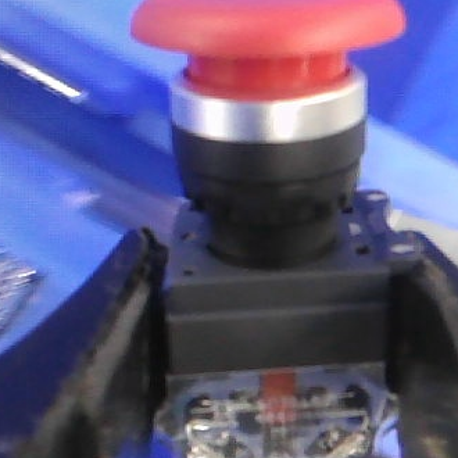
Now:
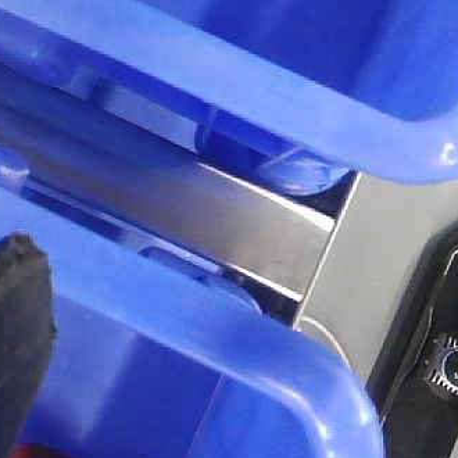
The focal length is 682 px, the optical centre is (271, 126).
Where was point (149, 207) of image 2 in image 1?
hidden
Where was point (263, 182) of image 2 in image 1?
hidden
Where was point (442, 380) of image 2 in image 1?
hidden
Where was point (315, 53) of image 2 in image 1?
hidden
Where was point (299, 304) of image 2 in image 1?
hidden
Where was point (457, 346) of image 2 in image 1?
out of view
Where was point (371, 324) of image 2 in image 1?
hidden
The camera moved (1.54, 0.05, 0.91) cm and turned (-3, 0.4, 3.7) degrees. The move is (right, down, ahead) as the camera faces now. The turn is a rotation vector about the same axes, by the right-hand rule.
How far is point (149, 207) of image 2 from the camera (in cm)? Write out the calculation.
Match in image 1: hidden, so can't triangulate
Depth by eye ≈ 29.3 cm
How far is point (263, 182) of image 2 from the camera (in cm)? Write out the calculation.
Match in image 1: hidden, so can't triangulate
Depth by eye ≈ 30.2 cm
